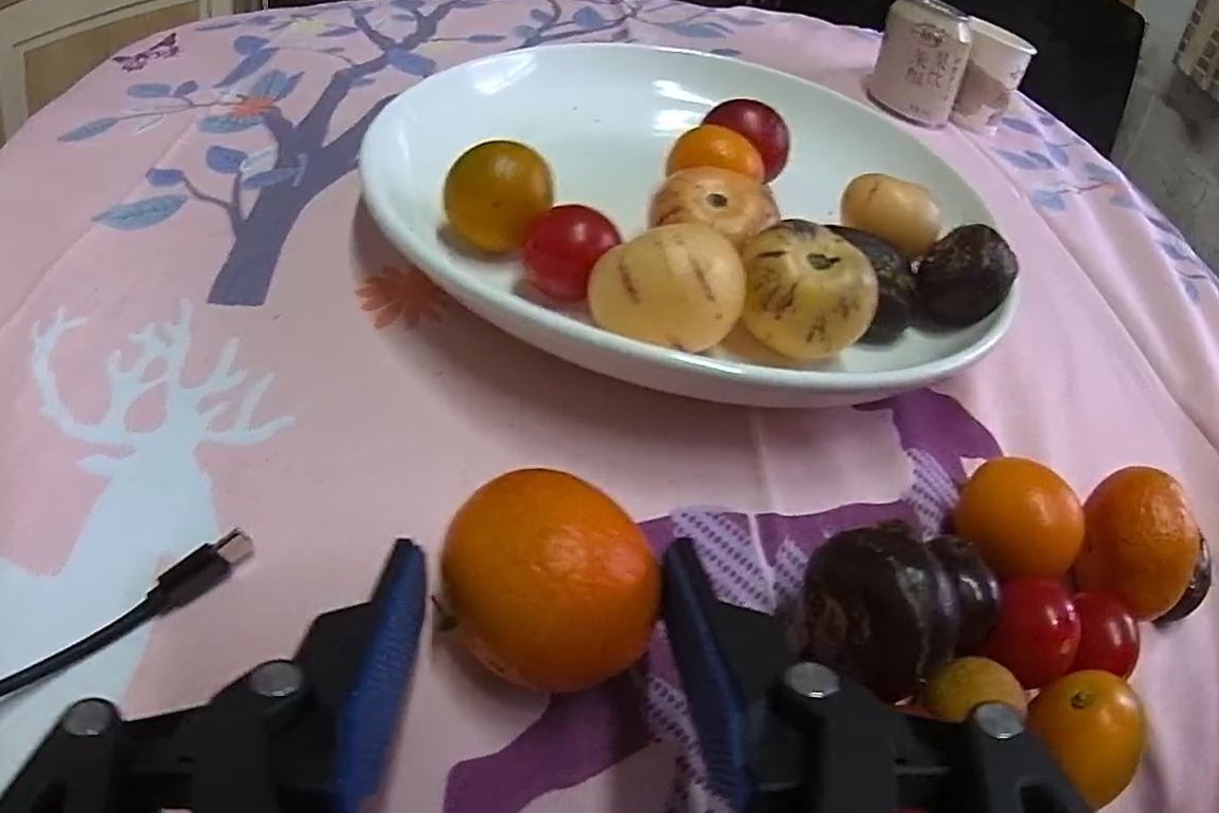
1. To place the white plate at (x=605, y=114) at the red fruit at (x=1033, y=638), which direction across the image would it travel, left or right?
right
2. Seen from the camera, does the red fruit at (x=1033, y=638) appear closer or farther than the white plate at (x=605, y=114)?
closer
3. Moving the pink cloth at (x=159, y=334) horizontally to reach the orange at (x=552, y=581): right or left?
right
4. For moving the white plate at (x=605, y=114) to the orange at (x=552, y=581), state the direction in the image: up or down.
down
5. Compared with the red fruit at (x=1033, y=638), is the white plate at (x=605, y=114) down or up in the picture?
up
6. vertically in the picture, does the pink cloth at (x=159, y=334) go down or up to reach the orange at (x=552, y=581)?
down
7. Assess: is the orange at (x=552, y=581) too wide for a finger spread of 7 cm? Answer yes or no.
no
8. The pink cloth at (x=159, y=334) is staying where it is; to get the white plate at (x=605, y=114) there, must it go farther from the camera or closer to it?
closer
